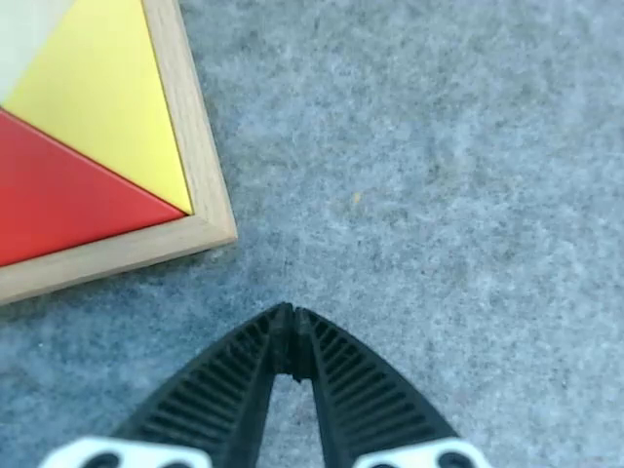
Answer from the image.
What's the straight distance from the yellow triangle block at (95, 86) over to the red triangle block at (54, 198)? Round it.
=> 0.04 m
